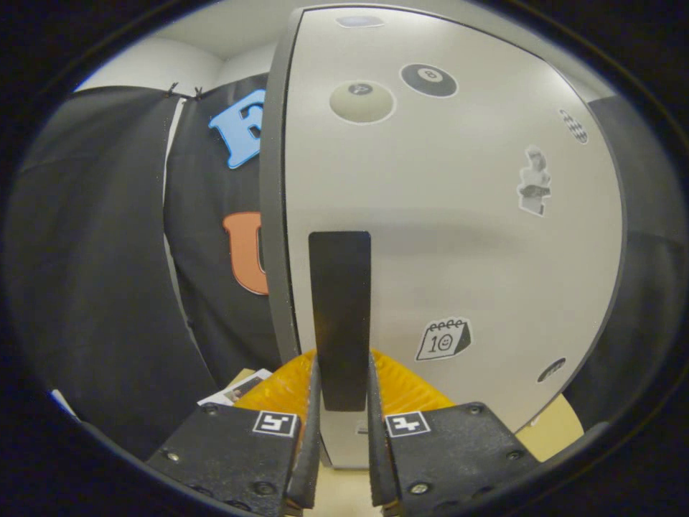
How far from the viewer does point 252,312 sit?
71.8 cm

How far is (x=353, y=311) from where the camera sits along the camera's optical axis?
12.1cm

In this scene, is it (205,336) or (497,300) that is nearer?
(497,300)

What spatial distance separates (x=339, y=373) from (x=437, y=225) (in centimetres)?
12.4

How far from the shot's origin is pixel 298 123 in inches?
5.26

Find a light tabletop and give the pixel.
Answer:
[549, 434]

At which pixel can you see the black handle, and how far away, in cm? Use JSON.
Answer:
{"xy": [339, 316], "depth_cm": 12.1}

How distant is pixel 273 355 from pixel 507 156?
0.87 meters

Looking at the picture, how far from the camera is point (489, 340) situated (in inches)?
6.16

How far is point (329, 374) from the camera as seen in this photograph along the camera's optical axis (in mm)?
126

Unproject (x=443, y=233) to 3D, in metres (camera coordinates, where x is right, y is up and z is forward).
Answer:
(0.065, 0.019, 0.142)

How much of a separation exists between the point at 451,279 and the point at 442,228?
4.1cm

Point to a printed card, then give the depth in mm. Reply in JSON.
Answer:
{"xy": [236, 389], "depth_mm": 466}

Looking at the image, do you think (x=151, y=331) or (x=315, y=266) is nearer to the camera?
(x=315, y=266)

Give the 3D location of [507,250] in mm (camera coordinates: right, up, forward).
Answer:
(122, 7, 140)

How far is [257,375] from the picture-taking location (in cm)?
54.5

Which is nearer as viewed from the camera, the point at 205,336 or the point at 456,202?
the point at 456,202

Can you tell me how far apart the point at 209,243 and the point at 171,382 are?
684 millimetres

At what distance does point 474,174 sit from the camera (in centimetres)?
13.2

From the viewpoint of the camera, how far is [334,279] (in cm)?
11.9

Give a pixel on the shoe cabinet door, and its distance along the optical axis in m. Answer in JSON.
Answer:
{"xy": [448, 215], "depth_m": 0.139}
